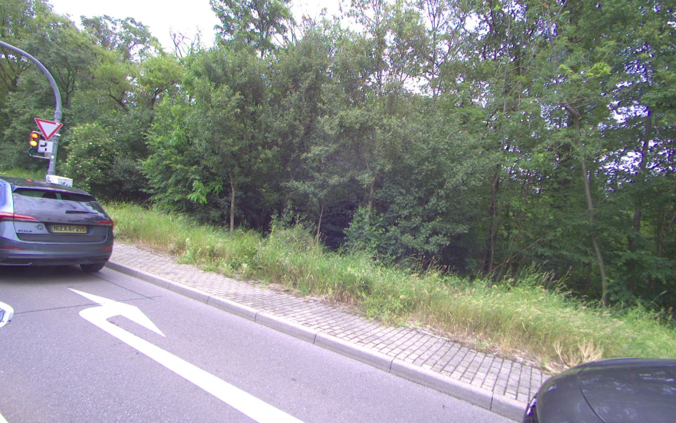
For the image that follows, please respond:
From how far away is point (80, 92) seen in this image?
1811 cm

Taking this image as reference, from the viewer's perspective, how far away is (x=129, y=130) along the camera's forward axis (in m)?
18.2

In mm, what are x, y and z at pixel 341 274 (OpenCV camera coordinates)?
(38, 896, 6043)

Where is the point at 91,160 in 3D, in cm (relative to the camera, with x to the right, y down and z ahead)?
(-1229, -290, 1725)

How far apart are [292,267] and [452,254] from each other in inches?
364

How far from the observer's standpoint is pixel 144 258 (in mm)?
7562

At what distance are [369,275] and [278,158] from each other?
8.57 metres

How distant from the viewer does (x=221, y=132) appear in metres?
12.5

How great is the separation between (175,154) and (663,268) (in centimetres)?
1735

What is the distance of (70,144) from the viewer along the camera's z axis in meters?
19.1

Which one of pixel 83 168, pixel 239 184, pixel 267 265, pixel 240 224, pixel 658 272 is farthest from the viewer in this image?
pixel 83 168

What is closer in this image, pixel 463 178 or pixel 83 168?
pixel 463 178

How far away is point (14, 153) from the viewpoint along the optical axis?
21.5 meters

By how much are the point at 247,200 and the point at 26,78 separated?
15609mm

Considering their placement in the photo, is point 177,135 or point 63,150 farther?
point 63,150

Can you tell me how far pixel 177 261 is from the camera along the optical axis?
7545 mm

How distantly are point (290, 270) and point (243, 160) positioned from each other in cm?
1074

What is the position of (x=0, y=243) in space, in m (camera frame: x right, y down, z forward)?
(-4.67, 0.30, 4.79)

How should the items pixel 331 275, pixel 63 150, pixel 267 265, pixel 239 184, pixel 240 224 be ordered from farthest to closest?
1. pixel 63 150
2. pixel 240 224
3. pixel 239 184
4. pixel 267 265
5. pixel 331 275

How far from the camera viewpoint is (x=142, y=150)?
19.2 m

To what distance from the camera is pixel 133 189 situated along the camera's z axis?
1852cm

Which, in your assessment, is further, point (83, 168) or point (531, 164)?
point (83, 168)

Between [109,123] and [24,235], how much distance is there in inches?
730
